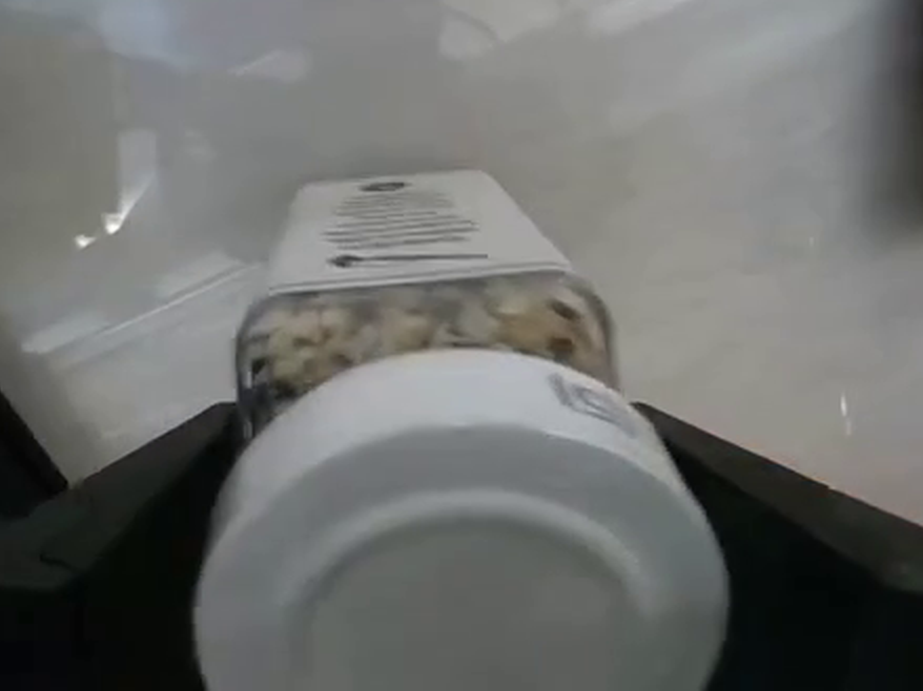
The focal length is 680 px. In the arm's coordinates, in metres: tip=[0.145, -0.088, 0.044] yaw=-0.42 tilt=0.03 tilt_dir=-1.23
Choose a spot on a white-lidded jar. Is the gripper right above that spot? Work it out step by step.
White-lidded jar: at (459, 545)
Spot straight below the gripper: (411, 307)
Error right in the picture ≈ -0.004 m
Error up in the picture ≈ 0.021 m, ignoring height (the point only appears below the landing spot because of the viewpoint)
Picture right, in the arm's axes = (cos(yaw), sin(yaw)) = (cos(-0.42), sin(-0.42)) = (0.913, -0.408)
Picture up, in the arm's axes = (-sin(yaw), cos(yaw)) = (0.408, 0.913)
Move = error right · picture right + error up · picture up = -0.004 · (0.913, -0.408) + 0.021 · (0.408, 0.913) = (0.005, 0.021) m
Target = tip + move = (0.145, -0.088) + (0.005, 0.021) = (0.150, -0.067) m
Distance to move = √(0.005² + 0.021²) = 0.022 m
Lined up (within 0.02 m)? 0.022 ≥ 0.02, so no
